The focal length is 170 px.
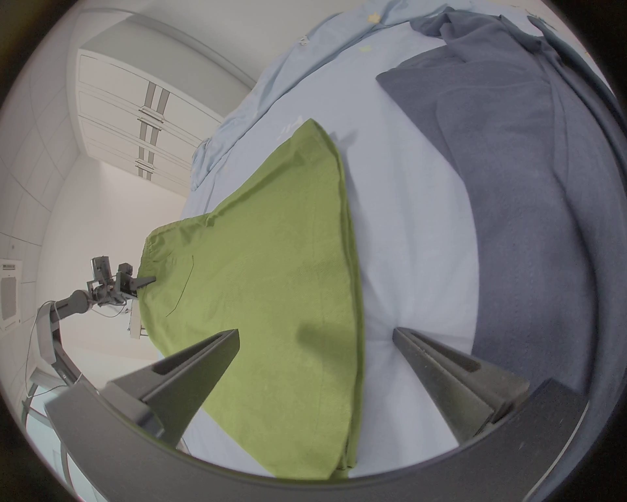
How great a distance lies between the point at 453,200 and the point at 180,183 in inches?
96.22

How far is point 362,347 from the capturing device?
7.8 centimetres

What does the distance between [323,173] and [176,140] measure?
1.702 m

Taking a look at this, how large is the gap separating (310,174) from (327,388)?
0.511 feet

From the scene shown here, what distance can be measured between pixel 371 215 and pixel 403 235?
24mm

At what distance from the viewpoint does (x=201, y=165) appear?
28.59 inches

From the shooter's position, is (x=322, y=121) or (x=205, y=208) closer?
(x=322, y=121)

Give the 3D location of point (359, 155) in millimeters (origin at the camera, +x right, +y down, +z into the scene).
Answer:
(35, -73, 116)

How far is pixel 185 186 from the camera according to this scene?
1.701 metres

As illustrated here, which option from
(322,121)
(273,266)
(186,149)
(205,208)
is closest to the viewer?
(273,266)

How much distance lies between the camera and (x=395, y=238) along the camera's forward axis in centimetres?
8.4

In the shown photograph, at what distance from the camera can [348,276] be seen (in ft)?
0.313

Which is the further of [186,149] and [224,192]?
[186,149]

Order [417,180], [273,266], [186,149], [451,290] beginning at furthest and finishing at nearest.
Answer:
[186,149], [273,266], [417,180], [451,290]

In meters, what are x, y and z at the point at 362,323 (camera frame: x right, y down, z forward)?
(0.026, 0.037, 0.083)

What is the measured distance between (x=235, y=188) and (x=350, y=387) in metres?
0.319

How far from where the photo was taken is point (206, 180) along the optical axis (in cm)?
60.0

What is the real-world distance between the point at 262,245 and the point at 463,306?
0.477 feet

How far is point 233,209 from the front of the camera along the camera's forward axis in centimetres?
21.4

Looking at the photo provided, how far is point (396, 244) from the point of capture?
8.3cm

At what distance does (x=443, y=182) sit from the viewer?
7.4 cm

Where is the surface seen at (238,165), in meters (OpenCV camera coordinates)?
(-0.162, -0.185, 0.324)

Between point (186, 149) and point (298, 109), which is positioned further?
point (186, 149)
